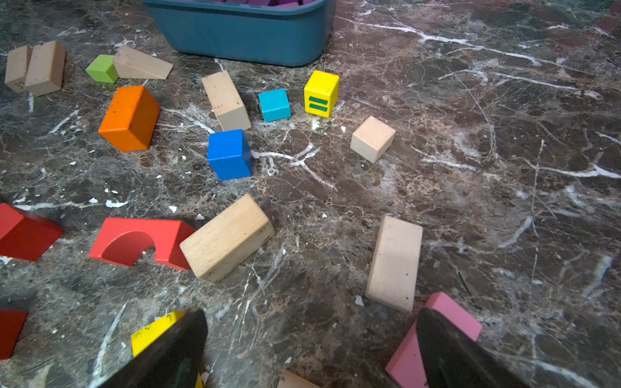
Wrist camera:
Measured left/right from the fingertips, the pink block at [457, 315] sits 97 mm to the right.
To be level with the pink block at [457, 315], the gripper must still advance 33 mm.
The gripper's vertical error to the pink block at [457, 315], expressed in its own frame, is 37 mm down.
